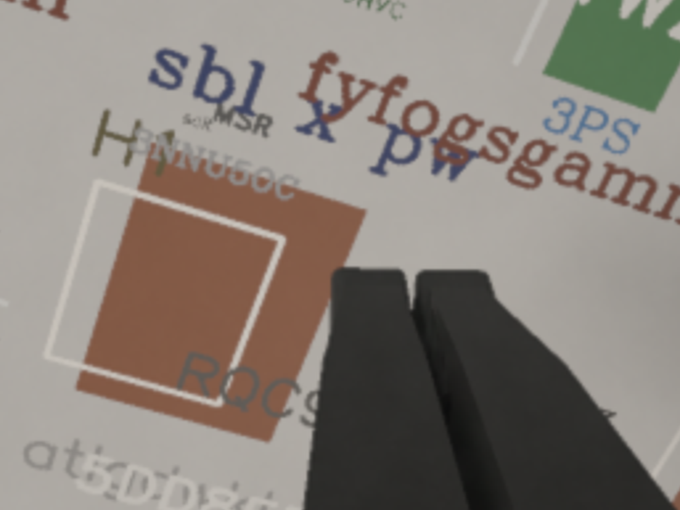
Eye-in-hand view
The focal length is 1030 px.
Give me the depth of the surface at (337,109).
17.7 centimetres
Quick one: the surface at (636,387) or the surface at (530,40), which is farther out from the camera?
the surface at (636,387)
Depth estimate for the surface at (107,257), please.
18.8 centimetres
